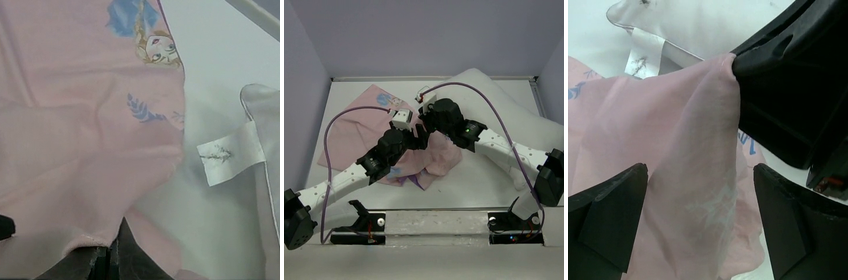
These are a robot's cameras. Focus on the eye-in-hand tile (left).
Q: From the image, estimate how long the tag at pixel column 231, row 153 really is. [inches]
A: 2.6
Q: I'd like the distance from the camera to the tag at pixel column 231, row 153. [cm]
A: 34.5
